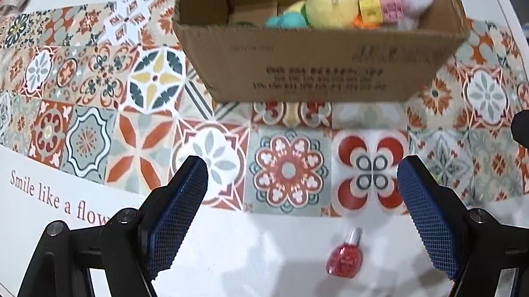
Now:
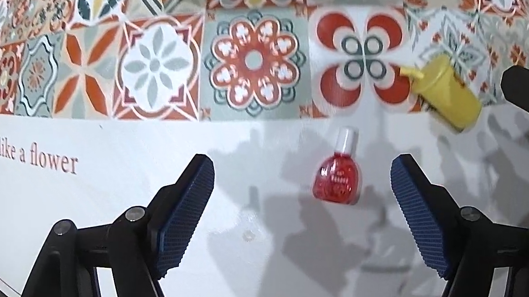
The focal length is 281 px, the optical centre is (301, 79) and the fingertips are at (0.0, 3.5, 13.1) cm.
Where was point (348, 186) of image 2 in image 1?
[352, 266]
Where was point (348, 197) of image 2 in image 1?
[351, 273]
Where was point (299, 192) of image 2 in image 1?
[315, 269]
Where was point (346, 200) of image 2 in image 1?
[350, 275]
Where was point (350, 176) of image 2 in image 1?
[354, 260]
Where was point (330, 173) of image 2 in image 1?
[339, 257]
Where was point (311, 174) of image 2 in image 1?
[325, 257]
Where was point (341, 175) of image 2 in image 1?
[348, 258]
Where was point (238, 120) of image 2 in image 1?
[274, 215]
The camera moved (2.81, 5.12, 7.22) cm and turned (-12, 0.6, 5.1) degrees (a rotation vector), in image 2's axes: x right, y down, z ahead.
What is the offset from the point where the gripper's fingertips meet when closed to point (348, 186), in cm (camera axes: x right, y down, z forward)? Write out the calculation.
In image 1: (352, 266)
Lens distortion: too large to triangulate
Depth by eye ≈ 19.6 cm
Right of the camera ≈ 3.4 cm
Down from the camera ≈ 8.0 cm
From the fingertips = (right, down, depth) - fingertips = (3.4, 8.0, 19.6) - (0.0, 3.5, 13.1) = (3.4, 4.5, 6.5) cm
Between the fingers? no
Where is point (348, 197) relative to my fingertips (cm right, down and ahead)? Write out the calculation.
In image 1: (351, 273)
Lens distortion: too large to triangulate
Depth by eye ≈ 19.5 cm
Right of the camera ≈ 3.5 cm
Down from the camera ≈ 8.8 cm
From the fingertips = (right, down, depth) - fingertips = (3.5, 8.8, 19.5) - (0.0, 3.5, 13.1) = (3.5, 5.3, 6.4) cm
Between the fingers? no
